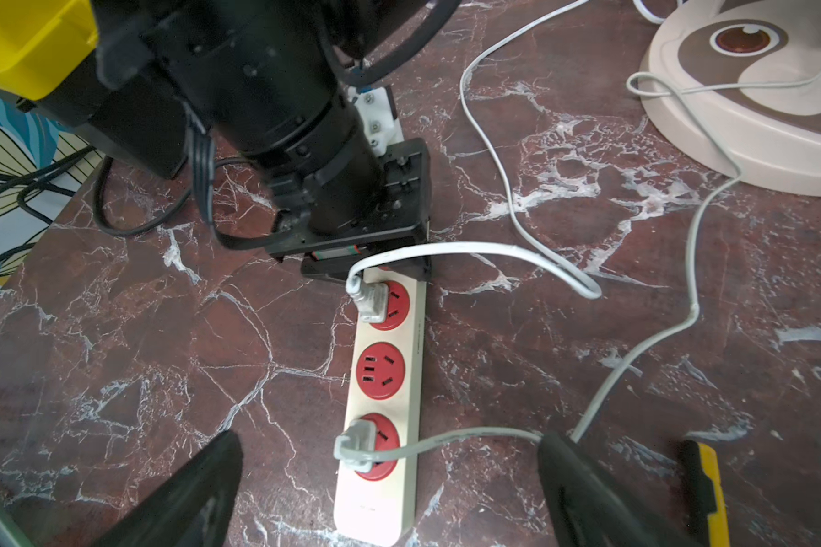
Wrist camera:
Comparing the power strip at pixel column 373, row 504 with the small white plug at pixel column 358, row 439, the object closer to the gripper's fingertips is the small white plug.
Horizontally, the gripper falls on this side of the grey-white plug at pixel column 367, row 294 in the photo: right
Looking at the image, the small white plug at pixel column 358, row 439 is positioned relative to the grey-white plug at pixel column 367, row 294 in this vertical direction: down.
